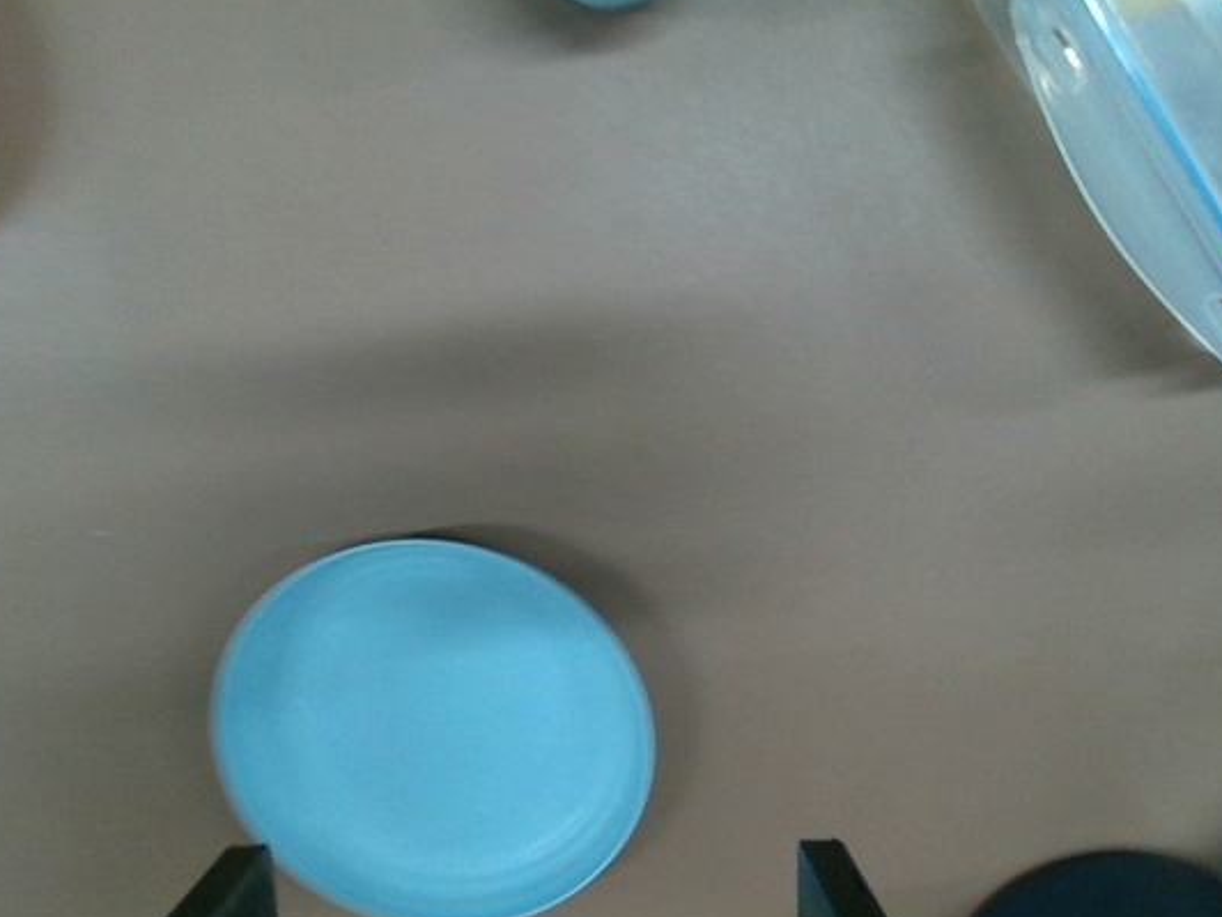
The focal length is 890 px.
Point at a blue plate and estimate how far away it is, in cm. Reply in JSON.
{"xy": [437, 727], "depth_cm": 42.4}
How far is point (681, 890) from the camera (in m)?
0.449
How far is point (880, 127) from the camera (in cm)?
34.3
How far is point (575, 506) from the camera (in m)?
0.393
